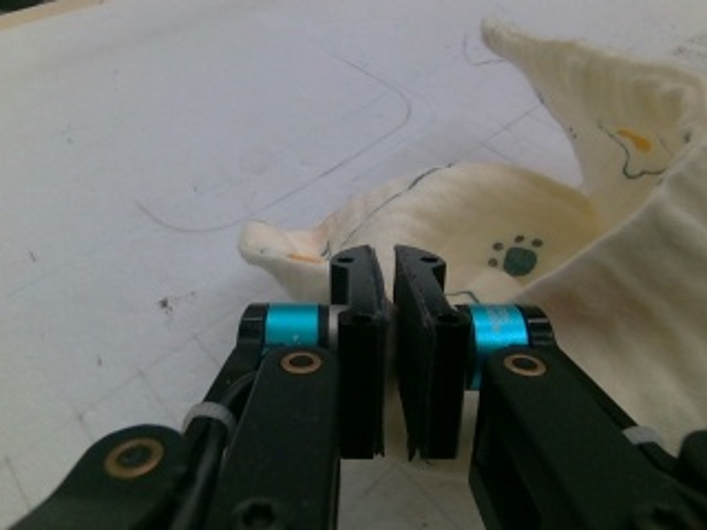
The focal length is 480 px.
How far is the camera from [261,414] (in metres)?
0.061

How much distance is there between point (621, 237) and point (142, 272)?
15.0 cm

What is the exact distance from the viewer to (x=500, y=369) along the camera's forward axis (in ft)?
0.235

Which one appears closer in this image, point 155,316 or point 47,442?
point 47,442

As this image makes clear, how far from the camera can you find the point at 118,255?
0.578 ft

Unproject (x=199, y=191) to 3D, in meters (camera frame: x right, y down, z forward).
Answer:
(-0.065, -0.031, 0.200)

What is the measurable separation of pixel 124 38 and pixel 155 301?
202mm

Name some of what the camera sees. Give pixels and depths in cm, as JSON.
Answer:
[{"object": "cloth", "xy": [644, 274], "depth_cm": 9.8}]

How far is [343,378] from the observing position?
8.1 cm

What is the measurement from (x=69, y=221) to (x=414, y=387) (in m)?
0.164

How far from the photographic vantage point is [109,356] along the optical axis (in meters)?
0.150

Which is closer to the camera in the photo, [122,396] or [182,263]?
[122,396]

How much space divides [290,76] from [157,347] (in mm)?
173

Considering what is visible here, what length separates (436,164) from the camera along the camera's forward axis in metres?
0.219

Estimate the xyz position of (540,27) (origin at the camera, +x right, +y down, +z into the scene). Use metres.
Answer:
(0.121, -0.155, 0.316)

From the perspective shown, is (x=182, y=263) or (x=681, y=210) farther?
(x=182, y=263)

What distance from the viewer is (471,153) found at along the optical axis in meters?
0.226

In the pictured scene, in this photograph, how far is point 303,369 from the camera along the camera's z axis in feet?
0.231
